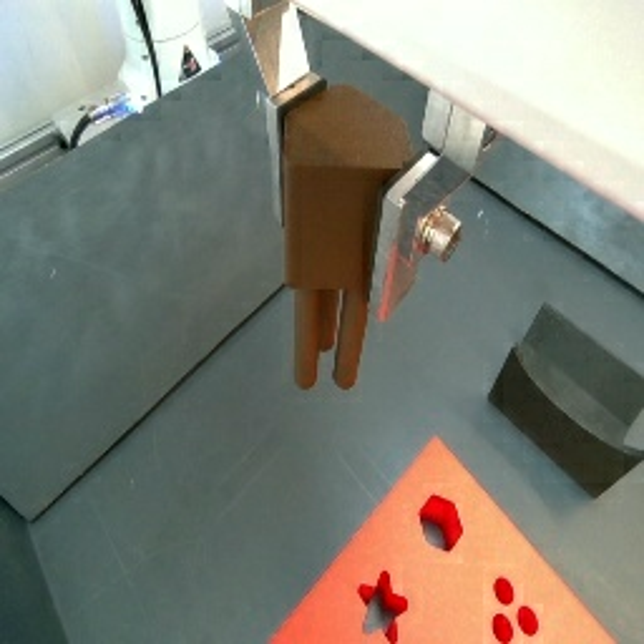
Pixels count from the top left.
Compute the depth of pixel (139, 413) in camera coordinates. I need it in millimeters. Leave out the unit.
417
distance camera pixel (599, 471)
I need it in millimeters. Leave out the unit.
357
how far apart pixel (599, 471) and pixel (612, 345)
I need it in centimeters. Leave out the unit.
15.5
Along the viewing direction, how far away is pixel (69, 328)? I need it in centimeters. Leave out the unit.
38.2
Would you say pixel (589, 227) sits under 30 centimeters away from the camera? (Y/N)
N
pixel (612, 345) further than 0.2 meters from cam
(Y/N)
Y
